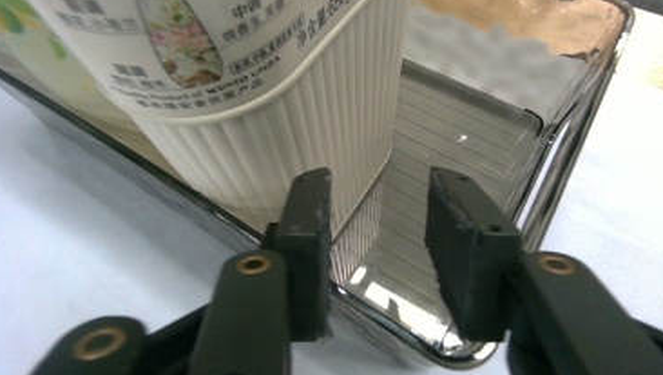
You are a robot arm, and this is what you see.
(1) depth check: pixel (60, 254) vs the ribbed cream bottle located at (234, 76), which is farther
Tell me briefly.
Solution: Looks like pixel (60, 254).
(2) Pixel (625, 145) is how far from the camera? A rough figure will do. Tell me briefly.
Solution: Looks like 202 millimeters.
(3) I want to know how far pixel (363, 127) is from the camera. A rough figure will do. Answer in a sentence.
Solution: It's roughly 145 millimeters from the lens.
